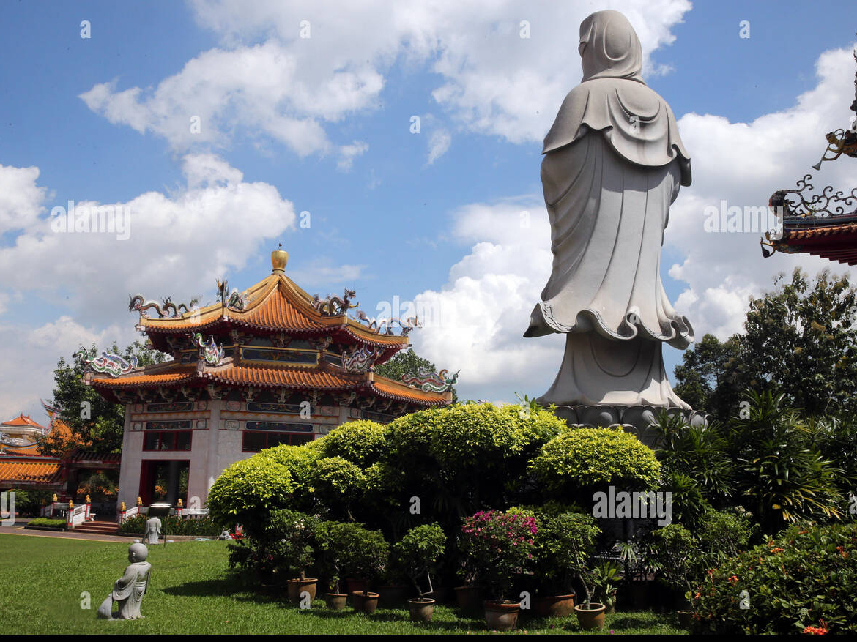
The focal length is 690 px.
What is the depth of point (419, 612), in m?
8.16
